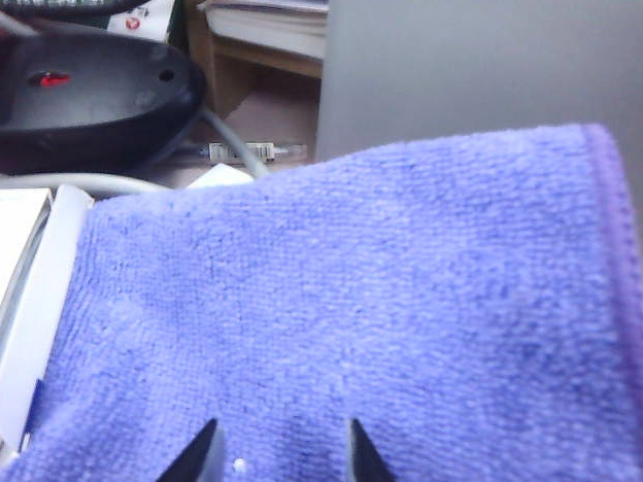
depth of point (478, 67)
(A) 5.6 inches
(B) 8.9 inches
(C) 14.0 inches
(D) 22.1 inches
(A)
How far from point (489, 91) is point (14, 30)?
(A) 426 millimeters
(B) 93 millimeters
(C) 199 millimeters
(C)
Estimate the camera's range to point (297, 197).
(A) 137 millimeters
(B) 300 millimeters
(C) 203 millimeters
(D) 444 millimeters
(A)
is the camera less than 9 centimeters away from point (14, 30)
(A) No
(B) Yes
(A)
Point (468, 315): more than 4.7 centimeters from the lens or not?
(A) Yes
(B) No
(A)
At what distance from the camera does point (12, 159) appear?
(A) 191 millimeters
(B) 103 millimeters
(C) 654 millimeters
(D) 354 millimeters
(A)
